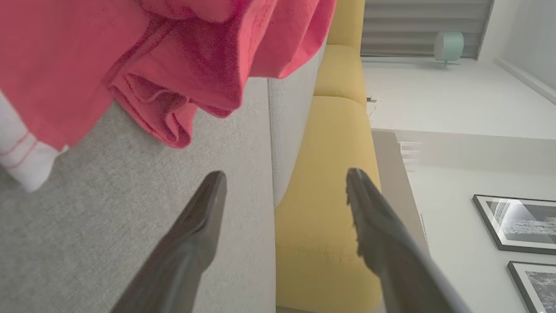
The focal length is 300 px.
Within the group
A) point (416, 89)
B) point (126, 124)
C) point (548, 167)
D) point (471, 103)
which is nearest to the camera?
point (126, 124)

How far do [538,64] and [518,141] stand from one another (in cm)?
148.6

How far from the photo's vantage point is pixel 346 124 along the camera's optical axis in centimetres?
141.4

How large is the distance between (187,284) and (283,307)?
101.8 cm

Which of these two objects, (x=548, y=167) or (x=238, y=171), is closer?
(x=238, y=171)

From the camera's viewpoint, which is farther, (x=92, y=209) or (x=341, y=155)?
(x=341, y=155)

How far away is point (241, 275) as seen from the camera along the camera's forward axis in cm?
33.3

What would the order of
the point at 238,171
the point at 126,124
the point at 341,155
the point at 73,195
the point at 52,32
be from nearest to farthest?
the point at 52,32 → the point at 73,195 → the point at 126,124 → the point at 238,171 → the point at 341,155

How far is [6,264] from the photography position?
0.104 metres

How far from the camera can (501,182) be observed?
1942mm

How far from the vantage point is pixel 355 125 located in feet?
4.634

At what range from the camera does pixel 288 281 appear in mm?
884

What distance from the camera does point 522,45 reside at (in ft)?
9.925

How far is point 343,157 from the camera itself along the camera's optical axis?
1170 mm

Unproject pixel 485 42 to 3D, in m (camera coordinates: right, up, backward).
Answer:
(2.357, 1.294, -3.300)

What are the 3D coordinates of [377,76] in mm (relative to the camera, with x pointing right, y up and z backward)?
(989, 793, -2960)

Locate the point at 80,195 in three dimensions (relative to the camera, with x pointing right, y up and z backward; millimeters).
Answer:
(-84, -17, -128)

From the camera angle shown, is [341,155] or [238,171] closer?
[238,171]

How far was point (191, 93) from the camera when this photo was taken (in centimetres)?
13.4

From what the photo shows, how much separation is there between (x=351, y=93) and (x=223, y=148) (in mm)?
1615

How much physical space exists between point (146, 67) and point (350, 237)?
78.4cm

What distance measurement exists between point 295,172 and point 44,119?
3.253ft

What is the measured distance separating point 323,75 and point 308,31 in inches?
72.73
